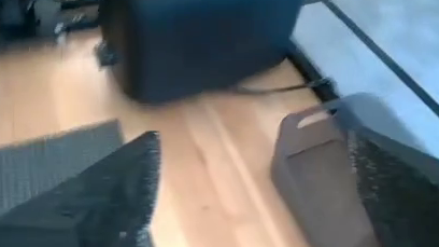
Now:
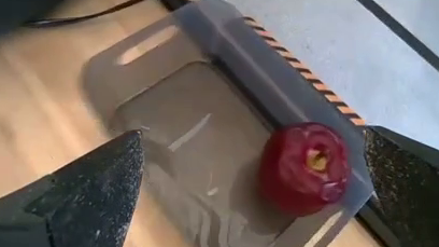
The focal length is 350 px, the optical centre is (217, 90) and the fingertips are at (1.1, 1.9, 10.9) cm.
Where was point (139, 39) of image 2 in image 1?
[307, 113]
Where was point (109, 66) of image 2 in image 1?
[292, 125]
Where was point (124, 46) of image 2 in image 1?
[300, 116]
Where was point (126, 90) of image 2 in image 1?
[294, 146]
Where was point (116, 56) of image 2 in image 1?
[301, 120]
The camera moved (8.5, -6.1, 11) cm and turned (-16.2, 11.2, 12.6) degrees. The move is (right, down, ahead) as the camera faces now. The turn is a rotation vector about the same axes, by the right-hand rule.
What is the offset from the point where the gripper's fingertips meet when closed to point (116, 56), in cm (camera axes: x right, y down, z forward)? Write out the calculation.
Match in image 1: (301, 120)
Lens distortion: small
With the camera's turn undone = (301, 120) rotated by (16.2, -11.2, -12.6) degrees = (226, 9)
Disparity in x = 226 - 116 = 110 px
Pixels from centre = 226 - 217 = 9 px
Depth = (focal length × move right - pixels from centre × move ahead) / disparity = (350 × 8.5 - 9 × 11) / 110 = (2975 - 99) / 110 = 2876 / 110 = 26.1 cm
Right of the camera = (x - centre x) × depth / focal length = (116 - 217) × 26.1 / 350 = -7.5 cm
Down from the camera = (y - centre y) × depth / focal length = (56 - 90) × 26.1 / 350 = -2.5 cm
From the fingertips = (right, down, depth) - fingertips = (-7.5, -2.5, 26.1) - (1.1, 1.9, 10.9) = (-8.6, -4.4, 15.2) cm
If I closed now, would that point be between the fingertips? no
